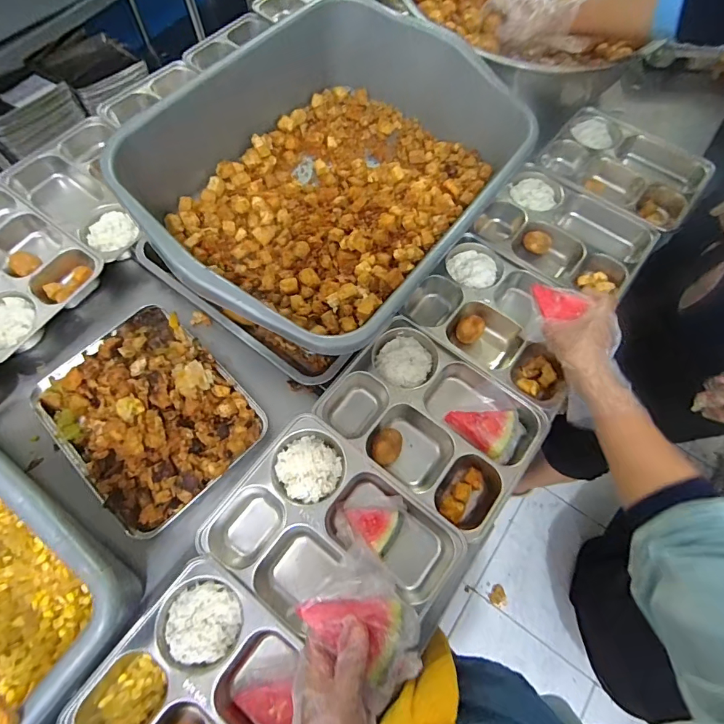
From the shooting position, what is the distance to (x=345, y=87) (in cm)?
83.4

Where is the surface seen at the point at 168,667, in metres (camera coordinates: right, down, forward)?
(-0.218, 0.345, 0.482)

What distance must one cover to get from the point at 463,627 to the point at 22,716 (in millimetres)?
1224

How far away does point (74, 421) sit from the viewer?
2.047ft

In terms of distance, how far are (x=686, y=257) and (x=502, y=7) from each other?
580 mm

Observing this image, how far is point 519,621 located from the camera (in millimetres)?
1305

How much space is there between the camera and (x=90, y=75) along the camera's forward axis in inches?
62.76

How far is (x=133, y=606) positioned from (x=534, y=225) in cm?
81.4

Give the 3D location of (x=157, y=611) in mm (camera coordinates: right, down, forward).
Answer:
(-241, 294, 504)

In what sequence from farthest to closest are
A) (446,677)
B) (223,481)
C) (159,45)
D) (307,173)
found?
(159,45), (307,173), (223,481), (446,677)

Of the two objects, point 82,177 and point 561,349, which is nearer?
point 561,349

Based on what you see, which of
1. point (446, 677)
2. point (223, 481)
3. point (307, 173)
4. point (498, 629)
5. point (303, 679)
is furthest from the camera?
point (498, 629)

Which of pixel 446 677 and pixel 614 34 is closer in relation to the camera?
pixel 446 677

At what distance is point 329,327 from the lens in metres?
0.641

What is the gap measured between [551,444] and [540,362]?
49.2 centimetres

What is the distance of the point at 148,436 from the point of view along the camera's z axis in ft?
1.850

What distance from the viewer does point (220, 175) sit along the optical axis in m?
0.731

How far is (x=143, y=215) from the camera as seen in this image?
52.9cm

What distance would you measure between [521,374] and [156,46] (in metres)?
2.480

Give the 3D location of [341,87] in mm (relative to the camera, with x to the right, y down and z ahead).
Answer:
(-39, -535, 833)

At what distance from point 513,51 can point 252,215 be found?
0.627 meters

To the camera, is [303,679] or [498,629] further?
[498,629]

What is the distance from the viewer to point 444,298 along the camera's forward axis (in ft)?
2.324
